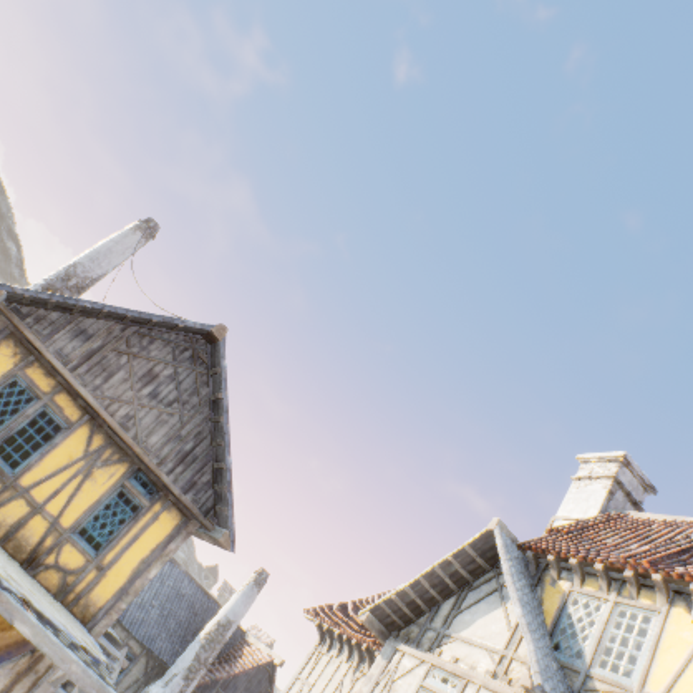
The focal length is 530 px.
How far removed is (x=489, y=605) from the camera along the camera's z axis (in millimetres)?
11474

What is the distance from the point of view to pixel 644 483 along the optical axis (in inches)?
609

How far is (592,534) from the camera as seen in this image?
12.5 m

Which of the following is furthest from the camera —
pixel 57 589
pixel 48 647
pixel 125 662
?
pixel 125 662

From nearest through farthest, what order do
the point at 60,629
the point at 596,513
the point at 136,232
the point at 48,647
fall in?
1. the point at 48,647
2. the point at 60,629
3. the point at 596,513
4. the point at 136,232

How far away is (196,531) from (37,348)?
209 inches

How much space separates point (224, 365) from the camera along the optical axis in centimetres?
1122

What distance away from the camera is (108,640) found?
500 inches

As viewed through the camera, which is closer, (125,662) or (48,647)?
(48,647)

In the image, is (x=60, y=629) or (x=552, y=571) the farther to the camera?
(x=552, y=571)

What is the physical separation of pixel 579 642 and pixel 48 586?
9737 millimetres

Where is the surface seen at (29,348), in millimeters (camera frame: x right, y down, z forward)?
(-6291, 63, 9824)

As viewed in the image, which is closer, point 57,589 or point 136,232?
point 57,589

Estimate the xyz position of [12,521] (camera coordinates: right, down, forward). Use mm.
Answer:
(-6245, 3267, 9245)

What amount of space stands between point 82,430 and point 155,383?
1704 millimetres

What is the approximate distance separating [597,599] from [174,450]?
8655 millimetres

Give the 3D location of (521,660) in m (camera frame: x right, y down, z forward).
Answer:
(3.06, 5.66, 9.94)

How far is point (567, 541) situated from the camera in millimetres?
12036

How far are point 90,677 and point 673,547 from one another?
1043 cm

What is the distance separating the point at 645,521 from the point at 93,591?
1235cm

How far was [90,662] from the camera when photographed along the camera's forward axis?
24.9ft

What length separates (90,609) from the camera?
9.77m

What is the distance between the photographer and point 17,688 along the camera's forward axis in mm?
8916
